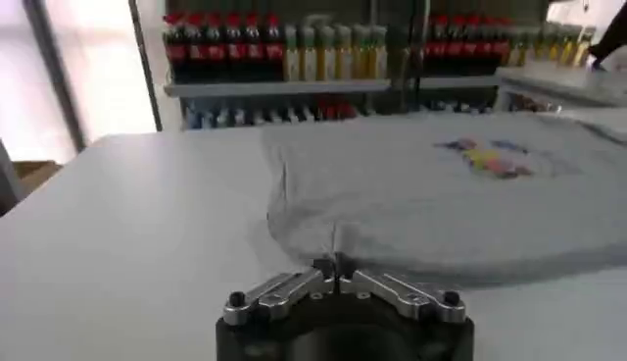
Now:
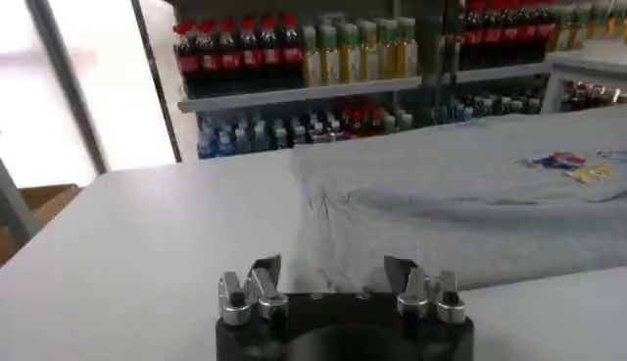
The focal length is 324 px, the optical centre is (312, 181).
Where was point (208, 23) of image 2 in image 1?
[196, 15]
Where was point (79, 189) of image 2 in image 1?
[59, 166]
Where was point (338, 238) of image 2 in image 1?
[287, 184]
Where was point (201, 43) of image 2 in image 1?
[189, 34]
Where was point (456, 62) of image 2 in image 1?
[419, 69]
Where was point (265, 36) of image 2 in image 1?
[250, 32]
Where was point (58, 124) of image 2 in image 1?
[39, 100]
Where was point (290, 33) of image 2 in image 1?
[273, 31]
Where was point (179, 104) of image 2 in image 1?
[165, 88]
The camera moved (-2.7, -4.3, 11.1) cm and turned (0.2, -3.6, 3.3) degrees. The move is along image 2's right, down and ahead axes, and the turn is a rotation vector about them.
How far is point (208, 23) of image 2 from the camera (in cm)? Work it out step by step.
Match in image 1: (196, 15)
Lens distortion: small
Without the rotation = (196, 15) rotated by (-0.2, 3.6, -3.3) degrees = (210, 26)
Parallax in y = 26 - 23 = 3 px, too small to triangulate
Depth by eye ≈ 114.0 cm
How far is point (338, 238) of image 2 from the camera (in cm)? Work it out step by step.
Match in image 1: (287, 184)
Lens distortion: small
Without the rotation = (287, 184) rotated by (-0.2, 3.6, -3.3) degrees = (308, 186)
Parallax in y = 186 - 238 = -52 px
Pixels from centre = 186 - 181 = 5 px
Depth = (focal length * move down - pixels from centre * move ahead) / parallax = (324 * (-4.3) - 5 * 11.1) / (-52) = (-1393.2 - 55.5) / (-52) = -1448.7 / (-52) = 27.9 cm
